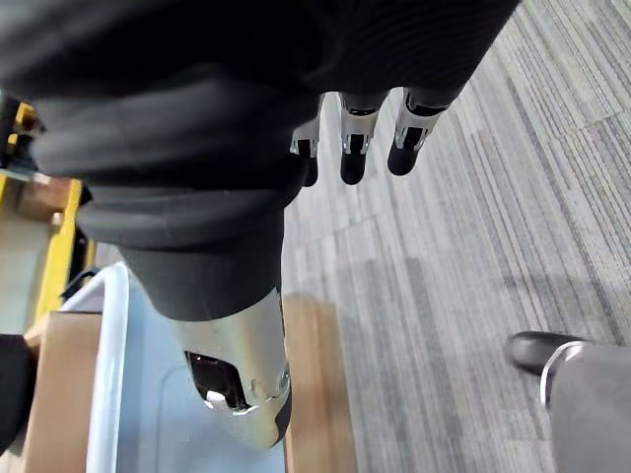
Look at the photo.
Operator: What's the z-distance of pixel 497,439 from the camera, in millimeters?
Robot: 508
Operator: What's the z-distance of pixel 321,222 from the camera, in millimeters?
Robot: 849
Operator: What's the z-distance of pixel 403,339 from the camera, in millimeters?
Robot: 635
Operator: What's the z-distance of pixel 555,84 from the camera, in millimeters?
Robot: 562
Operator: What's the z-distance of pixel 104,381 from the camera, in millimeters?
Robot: 337
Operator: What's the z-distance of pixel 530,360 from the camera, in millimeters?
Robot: 495
